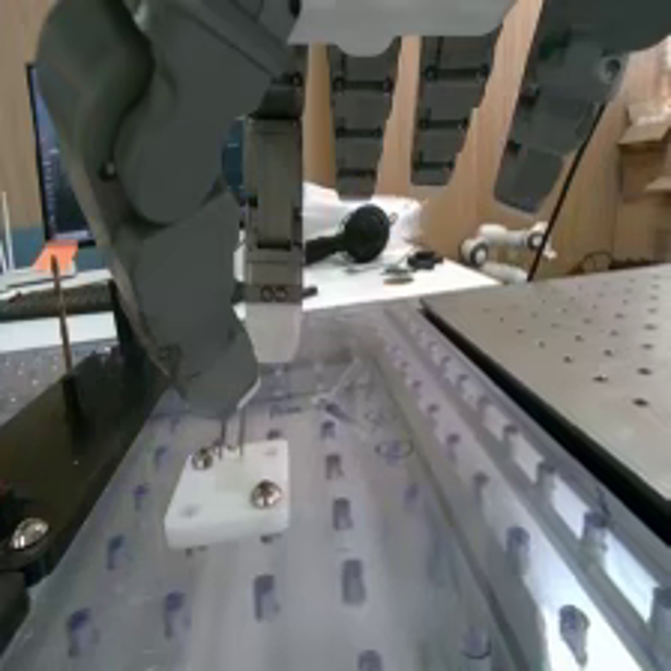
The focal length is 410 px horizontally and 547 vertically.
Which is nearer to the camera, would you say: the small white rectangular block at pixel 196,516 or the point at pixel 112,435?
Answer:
The small white rectangular block, I think.
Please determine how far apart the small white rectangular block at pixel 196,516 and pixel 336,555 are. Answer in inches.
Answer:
Best guess: 1.8 inches.
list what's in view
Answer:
Grey robotic fingers, a white block with screws, a clear perforated plate, a metal panel with holes, a white table with black headphones or a similar item, and part of a monitor.
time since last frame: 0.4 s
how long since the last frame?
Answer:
It's been 0.4 s since the last frame.
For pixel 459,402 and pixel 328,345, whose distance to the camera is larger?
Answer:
Pixel 328,345 sits farther back.
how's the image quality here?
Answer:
Well lit, but soft and low-res.
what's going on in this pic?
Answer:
A grey robotic hand has its fingers down at a small white block with screws, sitting on a clear perforated plate in a workspace.
